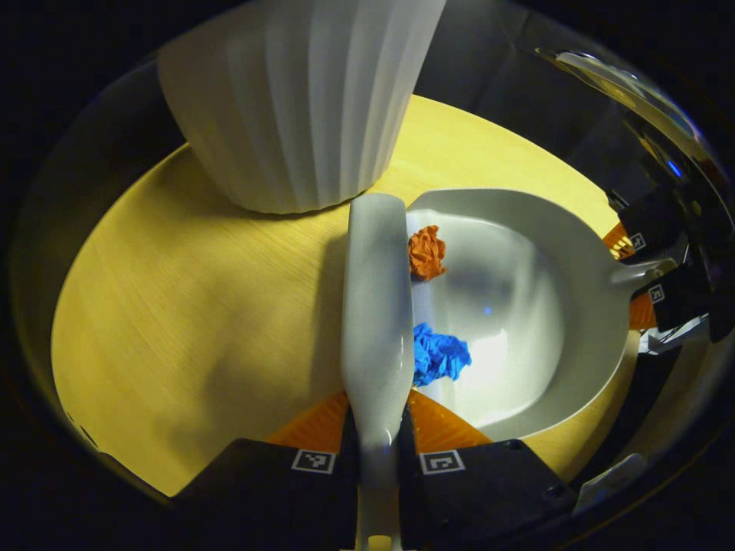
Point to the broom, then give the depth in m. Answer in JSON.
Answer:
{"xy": [377, 306], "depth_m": 0.105}

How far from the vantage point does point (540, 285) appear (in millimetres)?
154

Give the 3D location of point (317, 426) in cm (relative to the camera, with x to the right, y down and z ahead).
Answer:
(-2.3, 7.6, 8.8)

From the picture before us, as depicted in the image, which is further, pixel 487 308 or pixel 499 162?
pixel 499 162

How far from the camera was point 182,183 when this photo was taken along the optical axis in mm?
174

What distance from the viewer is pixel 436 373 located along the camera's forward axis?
121 millimetres

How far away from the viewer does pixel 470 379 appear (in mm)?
132

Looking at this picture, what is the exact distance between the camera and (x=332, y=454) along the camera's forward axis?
0.065 m

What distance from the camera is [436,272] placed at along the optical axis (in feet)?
0.469

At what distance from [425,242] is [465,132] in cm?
20.6

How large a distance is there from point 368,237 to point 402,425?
0.337ft

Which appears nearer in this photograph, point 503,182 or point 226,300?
point 226,300

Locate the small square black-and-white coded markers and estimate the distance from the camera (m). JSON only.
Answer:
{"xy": [440, 461], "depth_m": 0.058}

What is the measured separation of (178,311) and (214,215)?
0.293 ft

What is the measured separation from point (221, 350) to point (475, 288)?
0.173m

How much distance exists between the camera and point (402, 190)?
0.183 m

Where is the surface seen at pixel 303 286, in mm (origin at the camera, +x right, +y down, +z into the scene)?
(-41, 8, 151)

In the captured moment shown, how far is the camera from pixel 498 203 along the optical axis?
0.484ft
